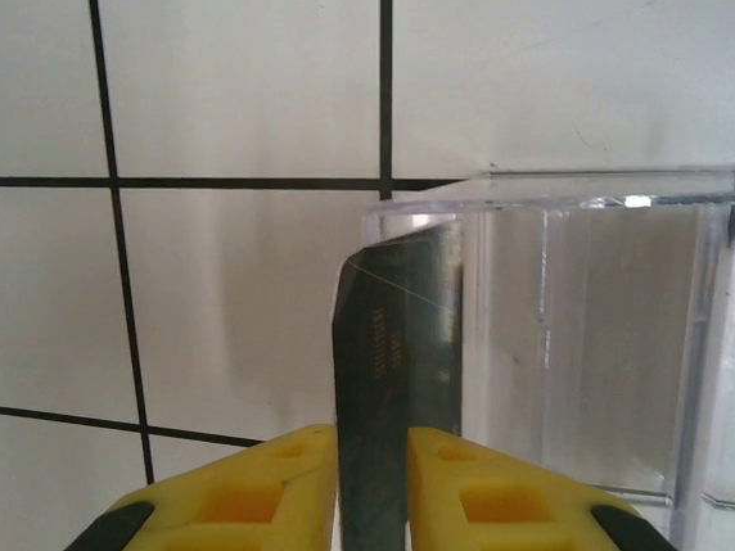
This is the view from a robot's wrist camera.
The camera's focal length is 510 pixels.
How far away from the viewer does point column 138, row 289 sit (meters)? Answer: 0.191 m
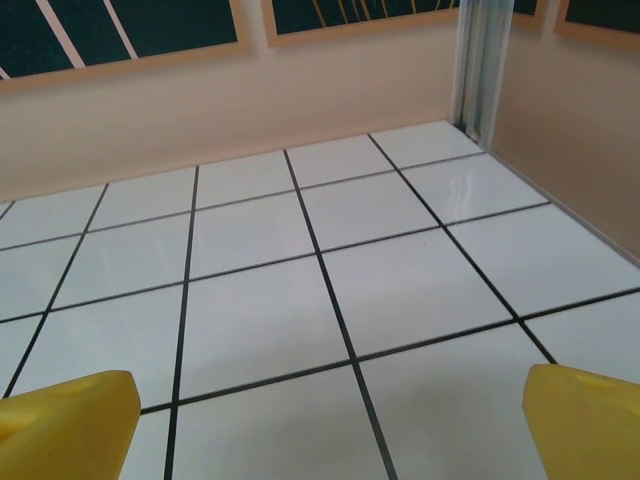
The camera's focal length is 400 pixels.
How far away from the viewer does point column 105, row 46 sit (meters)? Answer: 0.397 m
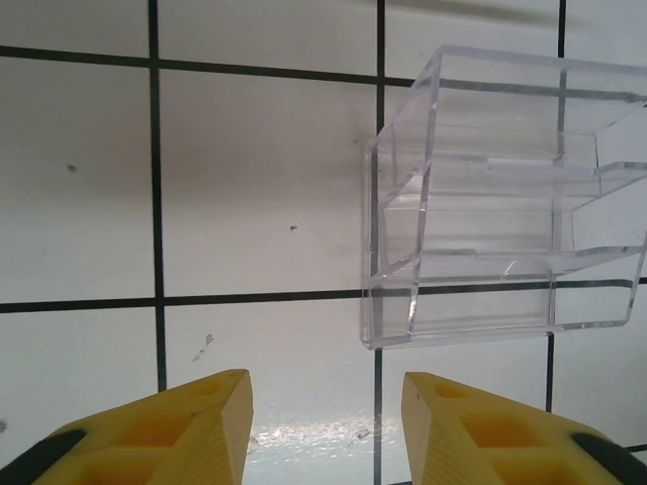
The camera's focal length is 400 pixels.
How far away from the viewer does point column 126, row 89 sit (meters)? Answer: 0.163 m
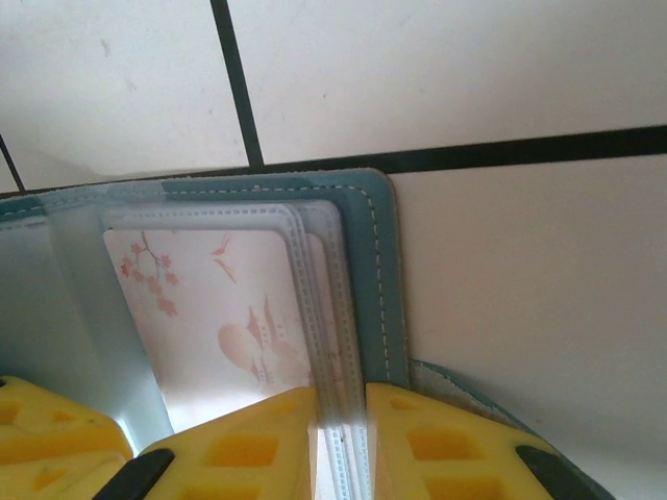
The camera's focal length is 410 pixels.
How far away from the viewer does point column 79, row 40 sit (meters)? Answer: 0.097 m
